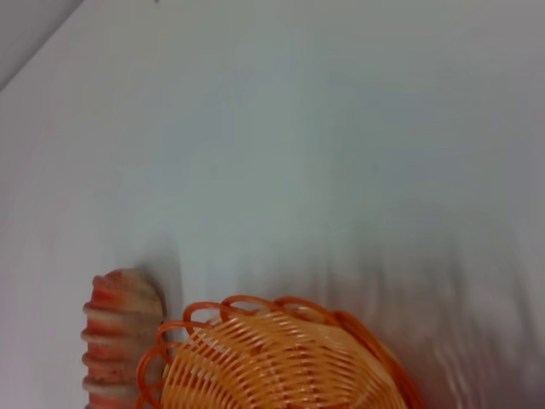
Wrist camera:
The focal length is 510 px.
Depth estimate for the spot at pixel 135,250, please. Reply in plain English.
The camera is 372 millimetres from the spot at pixel 135,250.

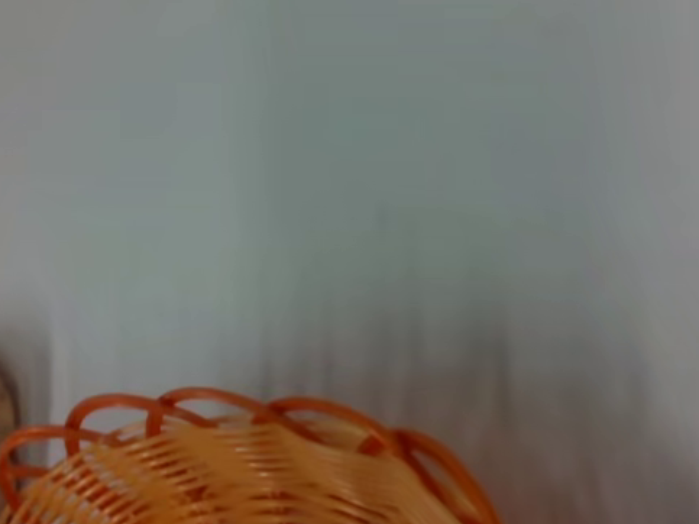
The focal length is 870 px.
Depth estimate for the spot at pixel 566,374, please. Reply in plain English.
The camera is 216 millimetres from the spot at pixel 566,374.

